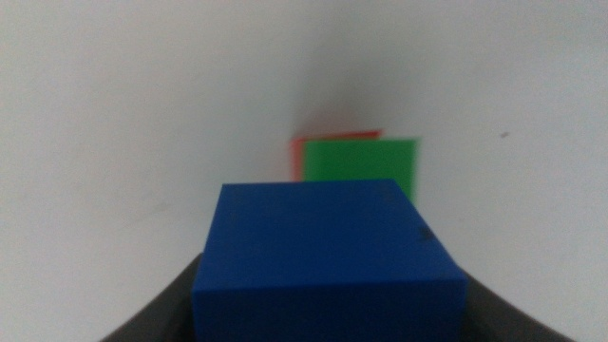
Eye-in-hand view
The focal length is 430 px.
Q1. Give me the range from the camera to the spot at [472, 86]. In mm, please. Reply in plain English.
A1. It's 293 millimeters away.

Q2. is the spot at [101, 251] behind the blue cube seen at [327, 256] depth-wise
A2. Yes.

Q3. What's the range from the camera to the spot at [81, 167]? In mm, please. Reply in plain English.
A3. 275 millimeters, roughly.

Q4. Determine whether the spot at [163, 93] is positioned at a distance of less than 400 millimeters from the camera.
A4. Yes.

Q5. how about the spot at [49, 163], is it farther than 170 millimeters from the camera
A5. Yes.

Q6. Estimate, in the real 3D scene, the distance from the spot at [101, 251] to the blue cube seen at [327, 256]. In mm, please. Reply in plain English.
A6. Just about 229 millimeters.

